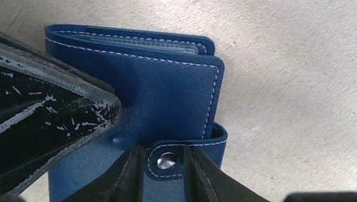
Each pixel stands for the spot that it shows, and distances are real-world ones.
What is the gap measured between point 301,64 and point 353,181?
7.6 centimetres

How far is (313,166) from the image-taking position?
0.598 ft

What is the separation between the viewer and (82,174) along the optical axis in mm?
163

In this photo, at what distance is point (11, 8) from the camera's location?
0.15m

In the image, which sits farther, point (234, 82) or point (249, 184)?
point (249, 184)

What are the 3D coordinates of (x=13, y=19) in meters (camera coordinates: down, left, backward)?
(-0.037, 0.074, -0.148)

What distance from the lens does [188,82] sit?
0.14 m

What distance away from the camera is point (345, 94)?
16.4cm

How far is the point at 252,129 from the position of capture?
17.3 centimetres

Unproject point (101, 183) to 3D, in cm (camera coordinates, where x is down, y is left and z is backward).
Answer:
(2.4, 2.3, -10.0)

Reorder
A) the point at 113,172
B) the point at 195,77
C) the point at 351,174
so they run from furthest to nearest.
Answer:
the point at 351,174, the point at 195,77, the point at 113,172

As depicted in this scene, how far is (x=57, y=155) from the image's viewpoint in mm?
114

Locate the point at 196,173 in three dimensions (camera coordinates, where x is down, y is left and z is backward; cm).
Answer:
(2.4, -0.6, -11.3)

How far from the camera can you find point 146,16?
14.8 cm

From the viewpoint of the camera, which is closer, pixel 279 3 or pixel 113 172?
pixel 113 172

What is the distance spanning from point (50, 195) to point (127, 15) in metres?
0.10

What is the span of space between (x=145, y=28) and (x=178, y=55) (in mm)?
23

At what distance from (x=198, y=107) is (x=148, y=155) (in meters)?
0.03

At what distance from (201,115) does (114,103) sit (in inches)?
1.62

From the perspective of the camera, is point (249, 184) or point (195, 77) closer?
point (195, 77)

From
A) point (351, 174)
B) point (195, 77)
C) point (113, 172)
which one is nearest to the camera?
point (113, 172)

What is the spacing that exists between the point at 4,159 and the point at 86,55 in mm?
52

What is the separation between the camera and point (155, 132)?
15.2 centimetres
